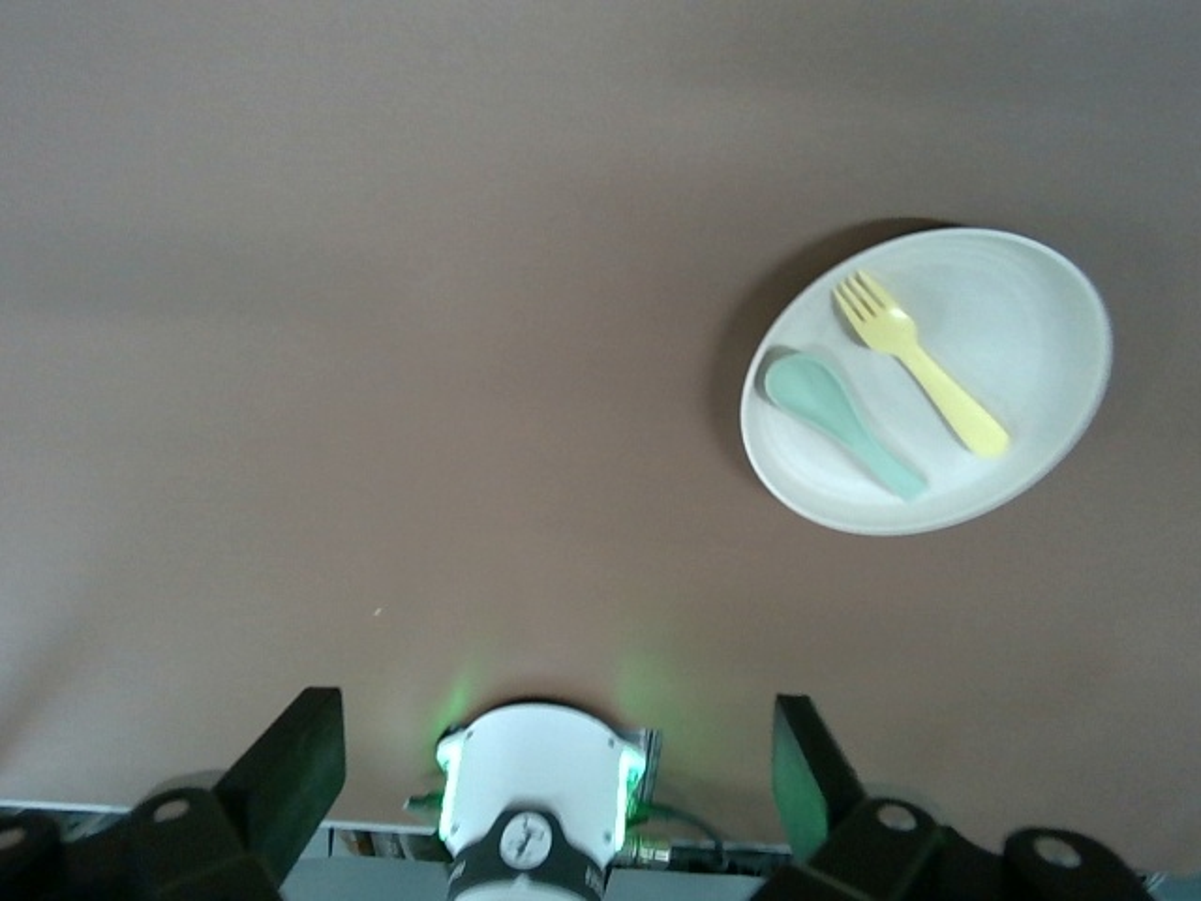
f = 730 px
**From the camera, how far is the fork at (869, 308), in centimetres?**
~39.7 centimetres.

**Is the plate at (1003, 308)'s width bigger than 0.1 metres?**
Yes.

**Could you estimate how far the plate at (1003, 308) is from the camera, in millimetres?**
~398 millimetres.

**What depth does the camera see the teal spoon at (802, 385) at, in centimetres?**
~42.2 centimetres.

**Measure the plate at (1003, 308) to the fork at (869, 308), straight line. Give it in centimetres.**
~7.5 centimetres.

